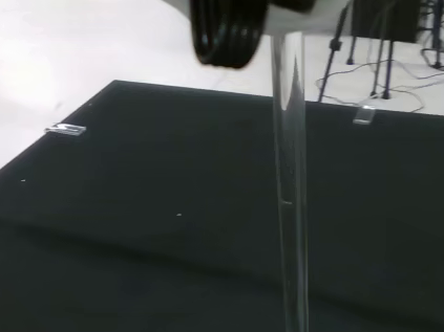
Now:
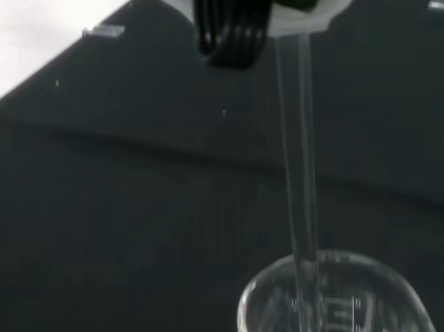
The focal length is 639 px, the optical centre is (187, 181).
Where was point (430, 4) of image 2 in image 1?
[355, 120]
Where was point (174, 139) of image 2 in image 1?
[135, 239]
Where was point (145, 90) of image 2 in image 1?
[106, 190]
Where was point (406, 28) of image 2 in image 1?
[337, 140]
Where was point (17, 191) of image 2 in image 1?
out of view
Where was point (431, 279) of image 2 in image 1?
out of view
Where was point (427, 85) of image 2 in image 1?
[355, 194]
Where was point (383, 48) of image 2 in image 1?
[317, 158]
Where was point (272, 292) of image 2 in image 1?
out of view
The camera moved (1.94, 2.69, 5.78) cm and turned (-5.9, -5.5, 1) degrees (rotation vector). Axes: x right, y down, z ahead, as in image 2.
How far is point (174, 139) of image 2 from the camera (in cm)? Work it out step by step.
Same point in image 1: (135, 239)
Lens distortion: small
Without the rotation = (135, 239) rotated by (5.9, 5.5, -1) degrees = (197, 173)
Disparity in y = 173 - 139 = 34 px
Pixels from centre = 173 - 181 = -8 px
Depth = (focal length * move down - pixels from centre * move ahead) / disparity = (639 * 2.69 - (-8) * 5.78) / 34 = (1718.91 - (-46.24)) / 34 = 1765.15 / 34 = 51.9 cm
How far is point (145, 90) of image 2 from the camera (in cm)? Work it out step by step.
Same point in image 1: (106, 190)
Lens distortion: small
Without the rotation = (106, 190) rotated by (5.9, 5.5, -1) degrees = (167, 125)
Disparity in y = 125 - 90 = 35 px
Pixels from centre = 125 - 181 = -56 px
Depth = (focal length * move down - pixels from centre * move ahead) / disparity = (639 * 2.69 - (-56) * 5.78) / 35 = (1718.91 - (-323.68)) / 35 = 2042.59 / 35 = 58.4 cm
